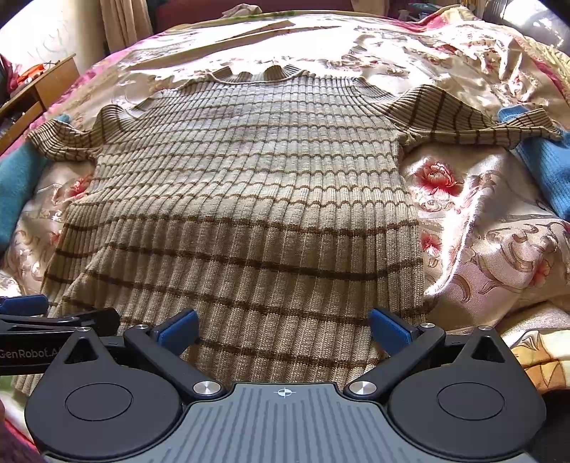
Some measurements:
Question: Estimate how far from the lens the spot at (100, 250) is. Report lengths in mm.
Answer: 178 millimetres

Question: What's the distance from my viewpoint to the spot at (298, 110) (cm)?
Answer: 29.4 centimetres

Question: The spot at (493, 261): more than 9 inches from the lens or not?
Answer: No

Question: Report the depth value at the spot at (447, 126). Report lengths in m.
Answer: 0.250 metres

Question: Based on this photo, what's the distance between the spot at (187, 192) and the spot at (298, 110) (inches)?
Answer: 6.9 inches

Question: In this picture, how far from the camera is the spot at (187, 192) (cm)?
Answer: 21.1 centimetres

